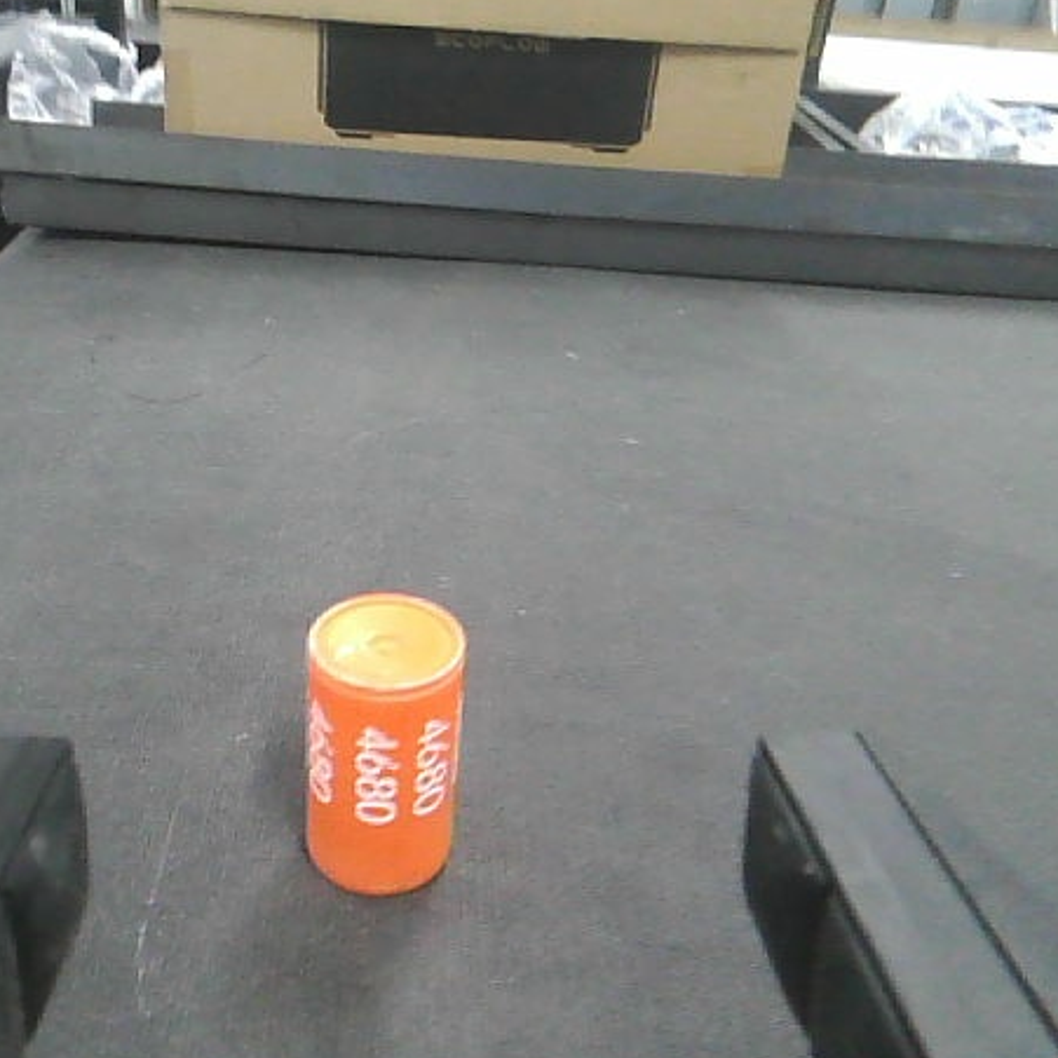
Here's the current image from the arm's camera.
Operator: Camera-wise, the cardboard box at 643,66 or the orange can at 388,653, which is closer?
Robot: the orange can
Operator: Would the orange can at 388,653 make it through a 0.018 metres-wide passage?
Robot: no
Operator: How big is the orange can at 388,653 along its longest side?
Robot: ~3.5 inches
